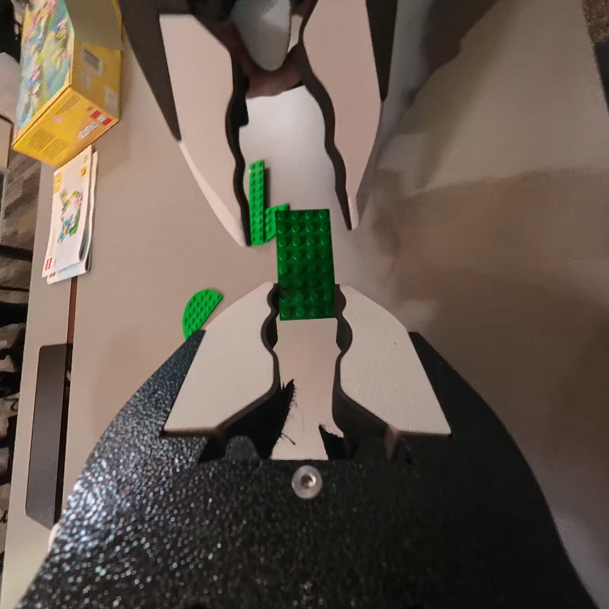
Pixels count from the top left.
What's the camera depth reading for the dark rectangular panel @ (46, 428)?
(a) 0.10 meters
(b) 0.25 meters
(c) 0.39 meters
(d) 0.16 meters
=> c
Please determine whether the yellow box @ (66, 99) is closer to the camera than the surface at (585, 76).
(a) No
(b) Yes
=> a
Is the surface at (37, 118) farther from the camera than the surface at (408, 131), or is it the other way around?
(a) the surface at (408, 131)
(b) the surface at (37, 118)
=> b
